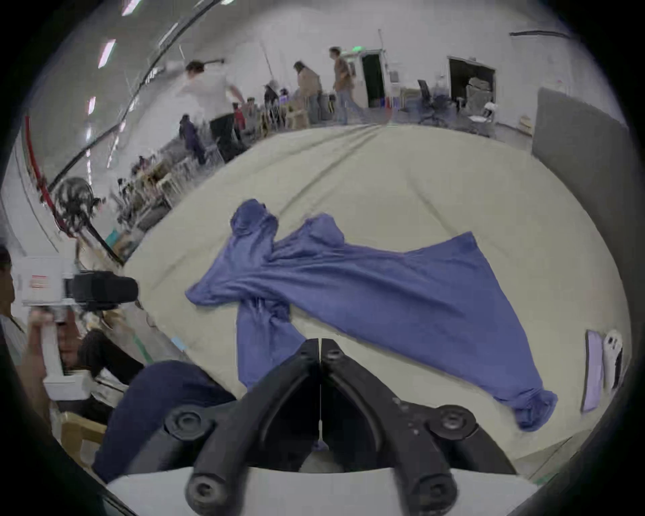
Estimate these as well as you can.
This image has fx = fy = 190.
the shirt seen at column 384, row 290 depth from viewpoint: 0.28 metres
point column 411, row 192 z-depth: 0.45 metres
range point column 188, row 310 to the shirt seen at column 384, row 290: 0.38 metres
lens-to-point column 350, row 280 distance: 0.30 metres
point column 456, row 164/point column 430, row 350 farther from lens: point column 456, row 164
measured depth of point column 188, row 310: 0.32 metres
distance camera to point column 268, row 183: 0.65 metres
